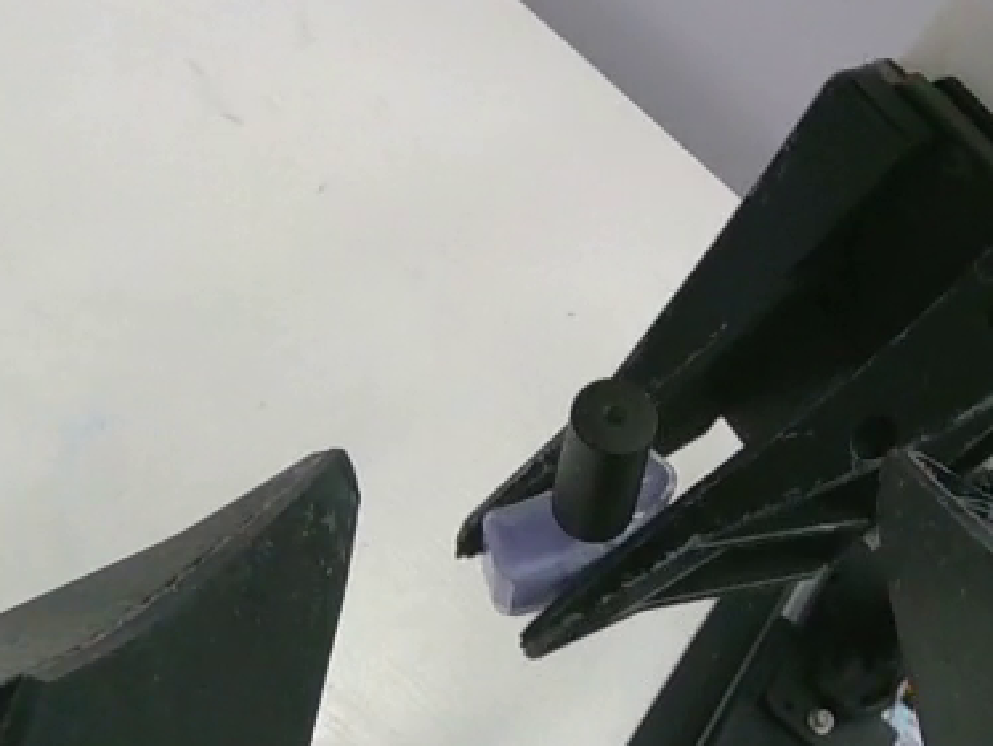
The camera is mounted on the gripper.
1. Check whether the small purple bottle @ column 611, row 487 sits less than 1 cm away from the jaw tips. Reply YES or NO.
NO
